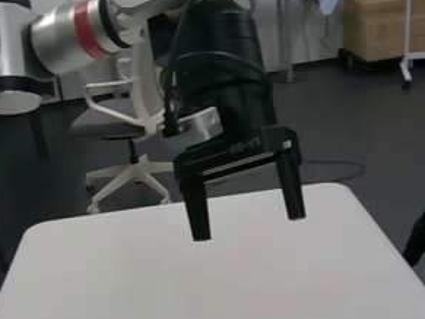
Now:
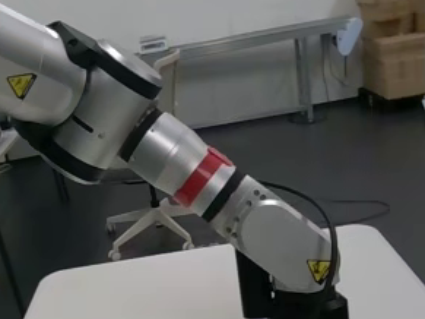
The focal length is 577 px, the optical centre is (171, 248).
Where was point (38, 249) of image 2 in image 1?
[17, 203]
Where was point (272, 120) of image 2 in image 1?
hidden
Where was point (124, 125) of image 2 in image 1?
moved
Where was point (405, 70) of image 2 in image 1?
[385, 32]
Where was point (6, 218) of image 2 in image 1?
out of view
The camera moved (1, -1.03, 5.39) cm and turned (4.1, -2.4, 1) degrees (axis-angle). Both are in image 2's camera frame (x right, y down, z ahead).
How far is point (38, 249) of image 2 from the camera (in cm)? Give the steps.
Same point in image 1: (17, 203)
Lens distortion: small
Corrected for the turn = (17, 203) rotated by (-4.1, 2.4, -1) degrees = (43, 247)
Disparity in x = 43 - 38 = 5 px, too small to triangulate
Estimated depth ~ 334.9 cm
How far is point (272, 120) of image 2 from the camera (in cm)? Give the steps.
Same point in image 1: hidden, so can't triangulate
Estimated depth ~ 527.2 cm
